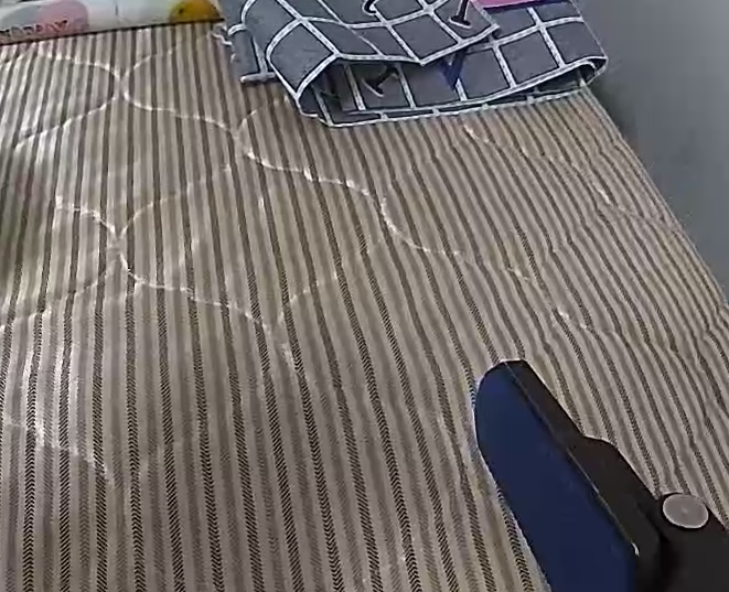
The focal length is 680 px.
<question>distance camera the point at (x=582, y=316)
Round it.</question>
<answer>The depth is 36 cm.</answer>
